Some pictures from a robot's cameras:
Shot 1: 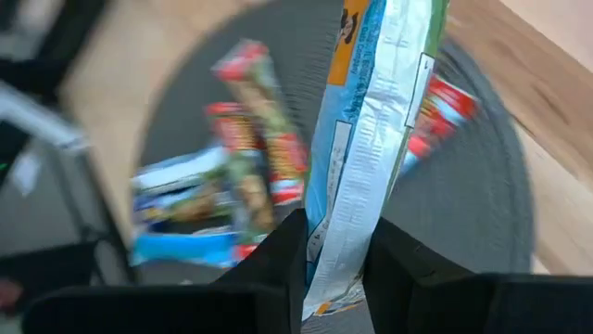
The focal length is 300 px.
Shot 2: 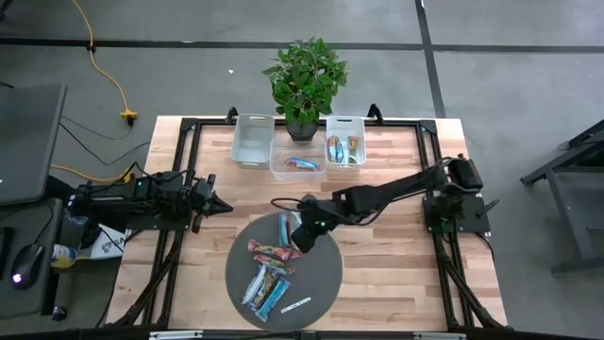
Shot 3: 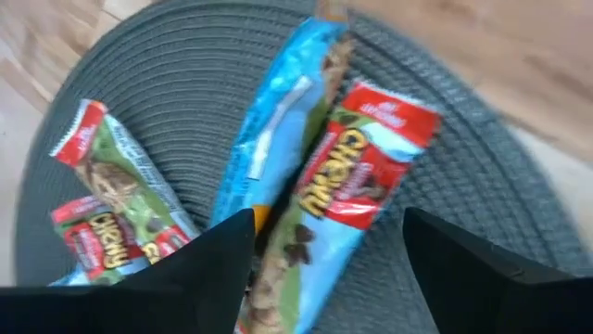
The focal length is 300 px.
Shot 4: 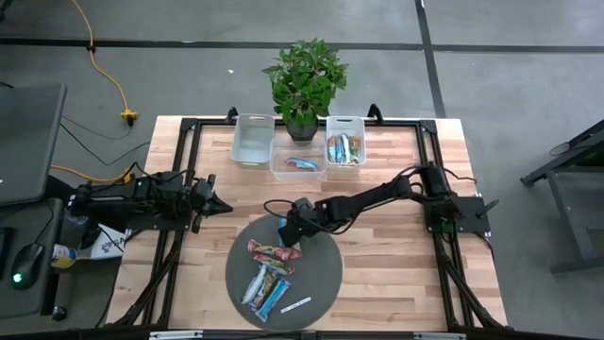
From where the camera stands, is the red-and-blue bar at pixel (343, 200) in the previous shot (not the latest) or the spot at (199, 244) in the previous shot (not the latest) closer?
The spot at (199, 244) in the previous shot (not the latest) is nearer the lens.
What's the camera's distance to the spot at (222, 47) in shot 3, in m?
Looks like 0.149 m.
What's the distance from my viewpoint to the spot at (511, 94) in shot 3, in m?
Estimated at 0.103 m.
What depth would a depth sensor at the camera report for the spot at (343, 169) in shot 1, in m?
I'd say 0.078 m.
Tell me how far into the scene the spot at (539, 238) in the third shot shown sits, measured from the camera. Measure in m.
0.100 m.
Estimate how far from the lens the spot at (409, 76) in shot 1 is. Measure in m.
The spot at (409, 76) in shot 1 sits about 0.076 m away.
